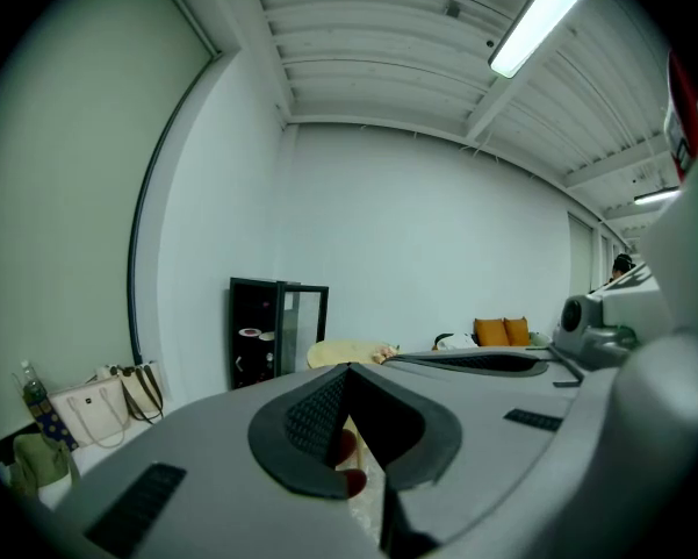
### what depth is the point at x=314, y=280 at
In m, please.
About 1.61 m.

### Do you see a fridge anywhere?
Yep.

